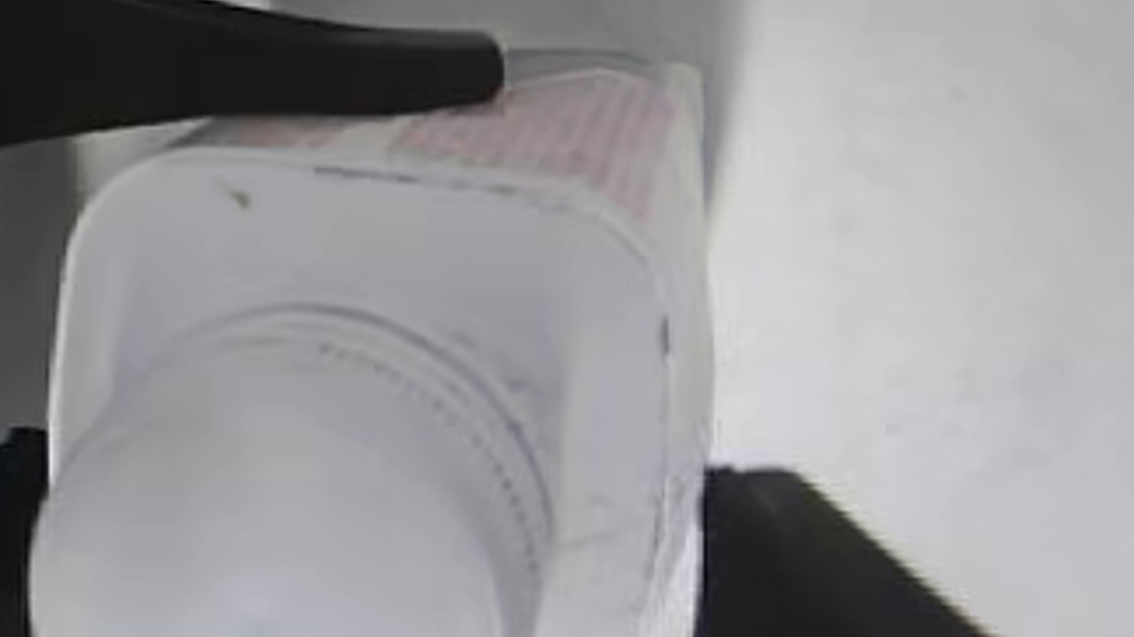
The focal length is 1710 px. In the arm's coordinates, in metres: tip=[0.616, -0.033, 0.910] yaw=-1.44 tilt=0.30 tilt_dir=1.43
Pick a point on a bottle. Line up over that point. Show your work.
Bottle: pixel (383, 369)
Spot straight below the gripper: (339, 560)
Error right in the image ≈ -0.001 m
Error up in the image ≈ 0.008 m
Image right, in the arm's axes = (cos(yaw), sin(yaw)) = (cos(-1.44), sin(-1.44)) = (0.130, -0.991)
Image up, in the arm's axes = (-sin(yaw), cos(yaw)) = (0.991, 0.130)
Move = error right · image right + error up · image up = -0.001 · (0.130, -0.991) + 0.008 · (0.991, 0.130) = (0.008, 0.002) m
Goal = tip + move = (0.616, -0.033) + (0.008, 0.002) = (0.624, -0.031) m
Length of the move = √(0.008² + 0.002²) = 0.008 m
Lined up before moving (within 0.02 m)? 0.008 < 0.02, so yes
